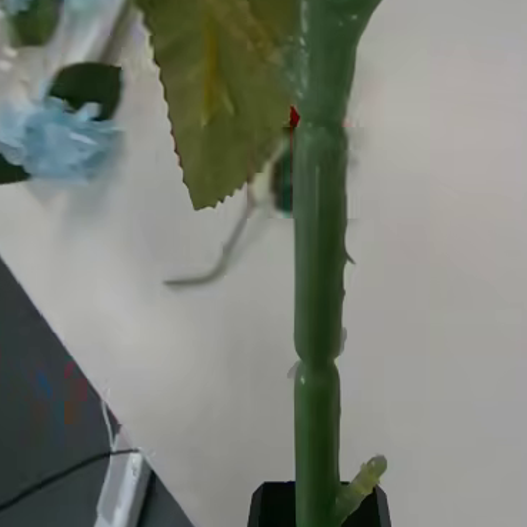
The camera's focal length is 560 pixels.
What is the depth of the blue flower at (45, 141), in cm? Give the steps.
Real size ≈ 10.1 cm
Edge pixels: (40, 176), (53, 98)
Size in pixels = √((53 − 40)² + (176 − 98)²) = 79 px
Distance from the camera = focal length × real size ÷ size in pixels = 560 × 10.1 ÷ 79 = 71.6 cm
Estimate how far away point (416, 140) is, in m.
0.481
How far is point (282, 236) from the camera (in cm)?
55.1
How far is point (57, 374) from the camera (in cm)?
205.5
